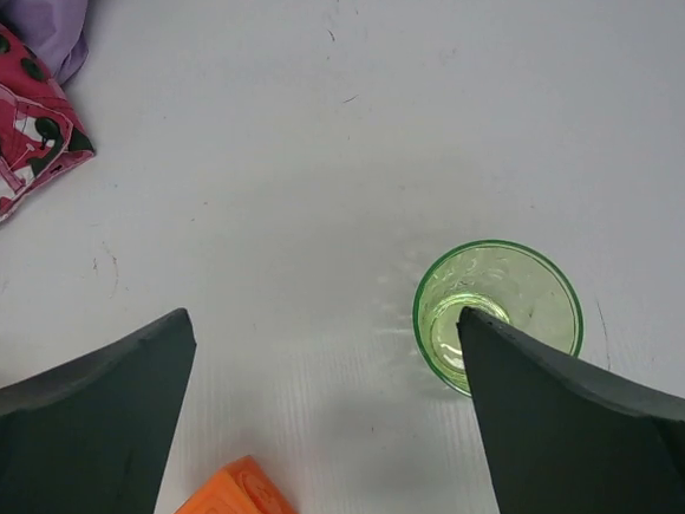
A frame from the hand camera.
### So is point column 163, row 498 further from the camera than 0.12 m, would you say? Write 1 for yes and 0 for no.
1

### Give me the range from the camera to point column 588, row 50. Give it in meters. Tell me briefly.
Point column 588, row 50 is at a depth of 0.370 m.

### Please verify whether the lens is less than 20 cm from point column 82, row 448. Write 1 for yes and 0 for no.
1

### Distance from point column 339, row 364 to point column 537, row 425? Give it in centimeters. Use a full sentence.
Point column 339, row 364 lies at a distance from point column 537, row 425 of about 23.0 cm.

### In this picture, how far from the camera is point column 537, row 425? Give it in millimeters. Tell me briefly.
The depth of point column 537, row 425 is 94 mm.

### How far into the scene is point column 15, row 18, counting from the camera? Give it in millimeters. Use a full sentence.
The camera sees point column 15, row 18 at a depth of 378 mm.

